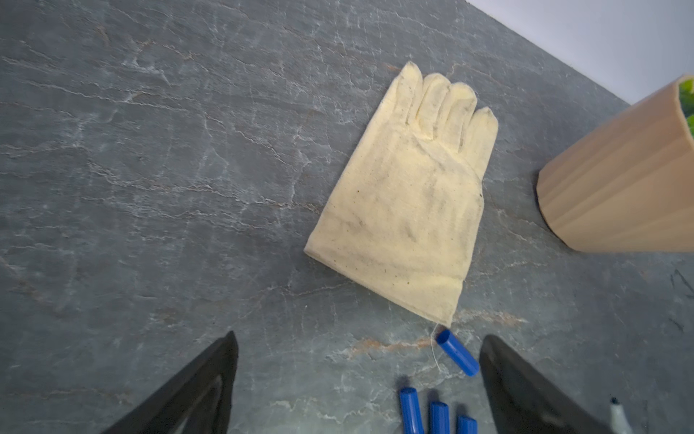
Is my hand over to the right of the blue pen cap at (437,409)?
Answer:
No
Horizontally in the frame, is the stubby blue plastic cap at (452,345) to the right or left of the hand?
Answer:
Right
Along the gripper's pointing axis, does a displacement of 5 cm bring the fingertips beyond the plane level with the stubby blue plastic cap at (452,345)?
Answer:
No
